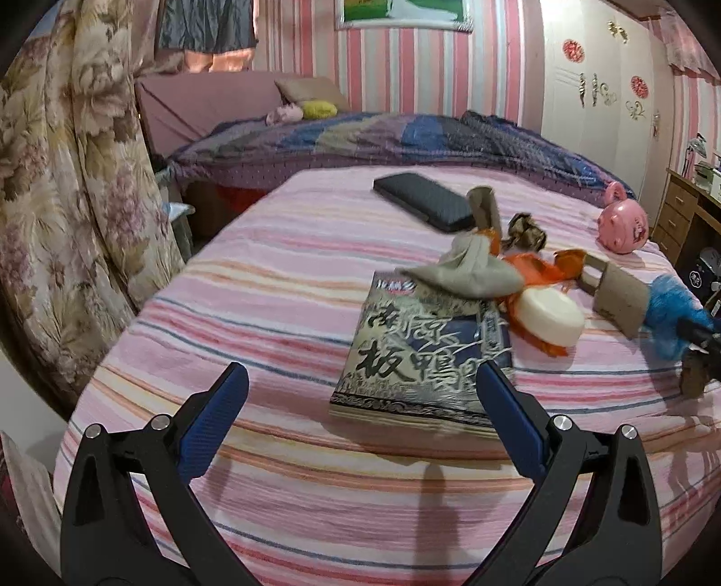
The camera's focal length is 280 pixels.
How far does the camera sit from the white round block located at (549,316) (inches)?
Approximately 6.0 in.
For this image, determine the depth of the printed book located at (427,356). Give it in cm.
It's roughly 14.4 cm from the lens.
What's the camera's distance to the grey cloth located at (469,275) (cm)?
I'd estimate 17.0 cm.
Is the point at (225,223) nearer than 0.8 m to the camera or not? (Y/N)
N.
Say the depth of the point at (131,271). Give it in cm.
Roughly 31.7 cm from the viewpoint.
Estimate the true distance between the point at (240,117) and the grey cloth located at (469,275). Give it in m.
It's about 2.016 m.
